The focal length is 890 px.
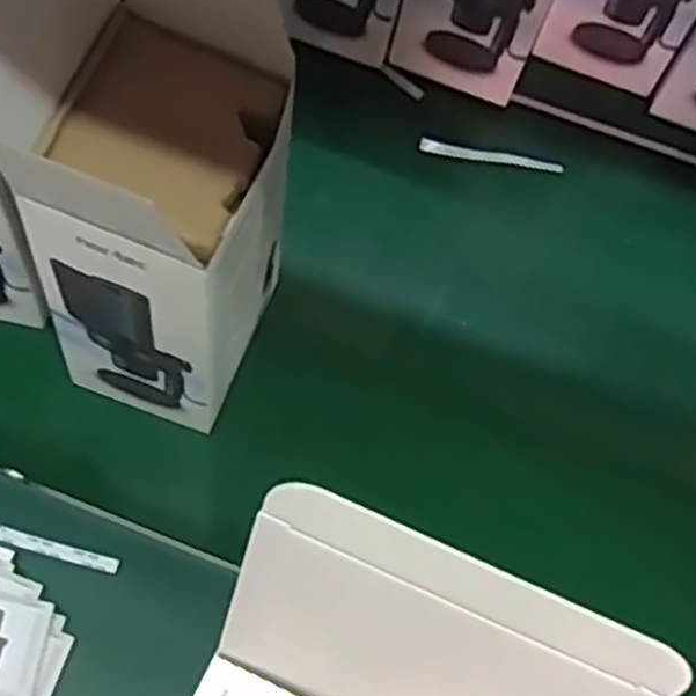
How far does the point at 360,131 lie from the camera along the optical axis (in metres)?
0.807

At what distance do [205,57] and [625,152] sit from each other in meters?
0.457

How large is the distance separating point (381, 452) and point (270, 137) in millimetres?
415

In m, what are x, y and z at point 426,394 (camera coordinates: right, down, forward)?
(0.073, 0.048, 0.874)

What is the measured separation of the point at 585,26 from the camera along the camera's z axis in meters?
0.835

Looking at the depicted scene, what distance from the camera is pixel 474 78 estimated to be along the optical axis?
0.836 meters

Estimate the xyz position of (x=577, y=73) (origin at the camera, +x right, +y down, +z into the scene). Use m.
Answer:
(0.203, -0.241, 0.870)

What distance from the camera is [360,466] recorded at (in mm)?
867

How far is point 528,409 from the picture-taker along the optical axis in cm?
88.7

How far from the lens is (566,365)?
2.909 ft

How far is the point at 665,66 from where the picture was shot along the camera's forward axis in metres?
0.845

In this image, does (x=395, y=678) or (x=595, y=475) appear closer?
(x=395, y=678)

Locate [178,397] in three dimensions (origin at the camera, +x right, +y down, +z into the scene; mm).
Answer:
(-123, 38, 638)

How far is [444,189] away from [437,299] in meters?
0.098

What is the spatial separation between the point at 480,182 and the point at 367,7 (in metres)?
0.177

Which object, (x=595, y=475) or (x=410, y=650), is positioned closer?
(x=410, y=650)

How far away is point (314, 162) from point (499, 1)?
0.624 ft

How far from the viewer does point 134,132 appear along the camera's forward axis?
506 mm

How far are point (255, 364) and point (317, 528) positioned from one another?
0.533 metres

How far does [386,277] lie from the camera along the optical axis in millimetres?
847
